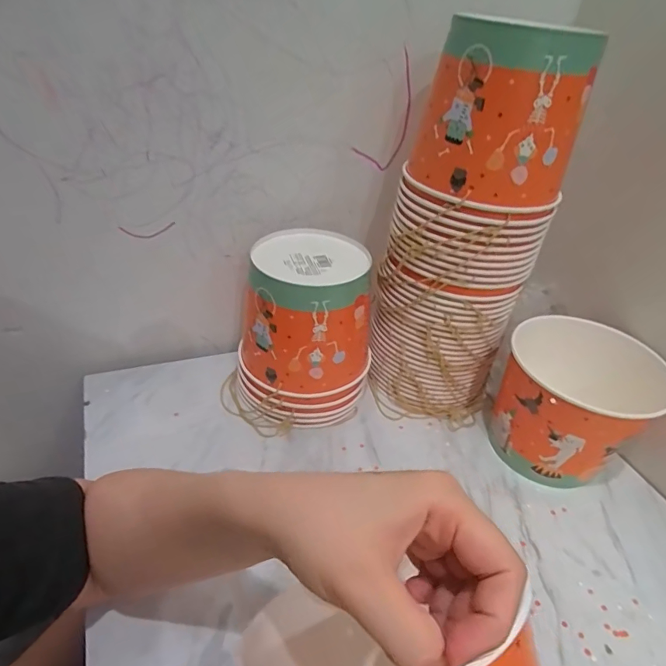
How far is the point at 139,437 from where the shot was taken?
1.683ft

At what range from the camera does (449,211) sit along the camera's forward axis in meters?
0.448

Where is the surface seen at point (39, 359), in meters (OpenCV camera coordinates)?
(-0.362, 0.034, 0.556)

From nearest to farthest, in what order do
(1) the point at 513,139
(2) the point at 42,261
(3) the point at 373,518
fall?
(3) the point at 373,518 < (1) the point at 513,139 < (2) the point at 42,261

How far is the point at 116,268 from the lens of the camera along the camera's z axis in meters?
0.543

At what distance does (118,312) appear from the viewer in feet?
1.883

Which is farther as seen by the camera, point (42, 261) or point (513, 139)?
point (42, 261)

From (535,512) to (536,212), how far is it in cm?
30.6

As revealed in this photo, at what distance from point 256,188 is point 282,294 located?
0.160 meters

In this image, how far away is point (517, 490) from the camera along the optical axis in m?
0.502

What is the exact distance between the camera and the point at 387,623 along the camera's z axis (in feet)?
0.544

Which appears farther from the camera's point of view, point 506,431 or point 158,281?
point 158,281

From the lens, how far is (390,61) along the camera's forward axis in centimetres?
51.9

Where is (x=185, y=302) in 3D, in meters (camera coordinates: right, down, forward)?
(-0.192, -0.038, 0.598)

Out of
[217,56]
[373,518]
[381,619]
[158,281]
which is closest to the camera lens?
[381,619]

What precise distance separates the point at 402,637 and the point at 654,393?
0.483 m

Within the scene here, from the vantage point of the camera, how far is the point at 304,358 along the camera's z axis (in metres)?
0.492

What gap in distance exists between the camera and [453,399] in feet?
1.901

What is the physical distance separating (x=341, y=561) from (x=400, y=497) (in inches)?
1.53

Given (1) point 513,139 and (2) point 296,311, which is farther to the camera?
(2) point 296,311

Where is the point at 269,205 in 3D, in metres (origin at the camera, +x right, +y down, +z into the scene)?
(-0.076, -0.151, 0.565)

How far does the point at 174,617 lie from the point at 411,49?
0.596m

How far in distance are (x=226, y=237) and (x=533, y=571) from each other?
1.605 ft
